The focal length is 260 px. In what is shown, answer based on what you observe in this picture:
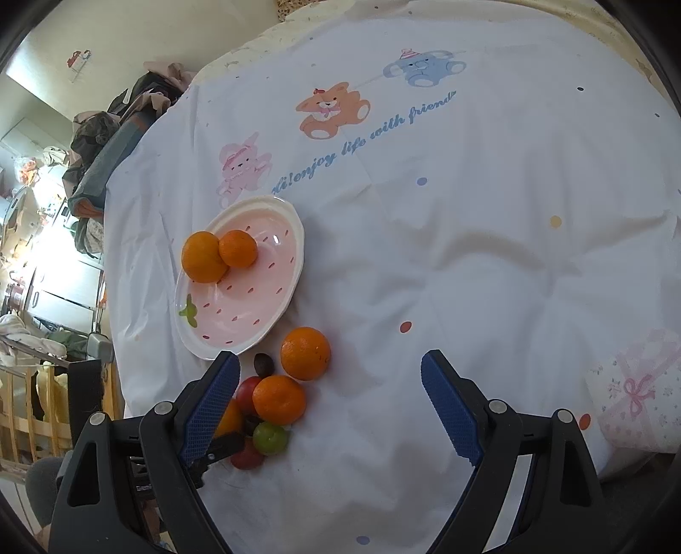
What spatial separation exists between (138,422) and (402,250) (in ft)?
0.69

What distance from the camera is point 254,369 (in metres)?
0.24

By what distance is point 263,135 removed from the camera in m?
0.37

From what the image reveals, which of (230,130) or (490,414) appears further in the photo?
(230,130)

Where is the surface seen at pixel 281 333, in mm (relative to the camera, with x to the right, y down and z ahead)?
(-45, 47, 241)

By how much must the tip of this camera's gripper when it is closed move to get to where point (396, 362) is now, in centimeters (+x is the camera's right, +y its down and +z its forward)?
(4.7, 2.2, 5.2)

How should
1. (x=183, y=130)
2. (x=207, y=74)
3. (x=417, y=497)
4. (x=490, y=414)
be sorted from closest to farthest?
(x=490, y=414) < (x=417, y=497) < (x=183, y=130) < (x=207, y=74)

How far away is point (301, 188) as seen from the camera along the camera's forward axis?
0.957ft

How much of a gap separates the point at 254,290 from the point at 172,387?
0.547ft

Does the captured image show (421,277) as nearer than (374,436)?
No

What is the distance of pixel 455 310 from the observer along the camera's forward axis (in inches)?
6.92

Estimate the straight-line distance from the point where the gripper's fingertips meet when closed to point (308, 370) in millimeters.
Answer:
72

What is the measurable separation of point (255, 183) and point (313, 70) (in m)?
0.28

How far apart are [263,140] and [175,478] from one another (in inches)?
16.89

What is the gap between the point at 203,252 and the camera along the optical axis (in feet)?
0.89

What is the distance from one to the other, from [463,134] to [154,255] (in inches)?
18.90

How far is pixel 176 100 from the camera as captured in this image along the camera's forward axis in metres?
0.83

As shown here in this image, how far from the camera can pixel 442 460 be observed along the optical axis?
5.16 inches

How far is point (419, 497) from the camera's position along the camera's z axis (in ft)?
0.41

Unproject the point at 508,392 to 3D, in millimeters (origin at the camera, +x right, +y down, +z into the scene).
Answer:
(116, 71, 131)

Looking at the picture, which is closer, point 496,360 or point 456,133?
point 496,360

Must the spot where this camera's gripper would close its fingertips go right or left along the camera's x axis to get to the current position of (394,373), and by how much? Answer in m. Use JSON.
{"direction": "right", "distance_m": 0.046}

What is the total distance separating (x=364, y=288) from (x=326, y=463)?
146mm

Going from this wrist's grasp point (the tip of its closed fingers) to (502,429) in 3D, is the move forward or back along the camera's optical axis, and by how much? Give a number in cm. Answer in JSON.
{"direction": "back", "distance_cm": 7.2}

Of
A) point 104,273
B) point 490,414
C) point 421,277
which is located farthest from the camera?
point 104,273

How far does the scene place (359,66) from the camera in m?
0.33

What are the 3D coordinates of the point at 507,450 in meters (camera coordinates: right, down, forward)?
(0.049, 0.046, 0.049)
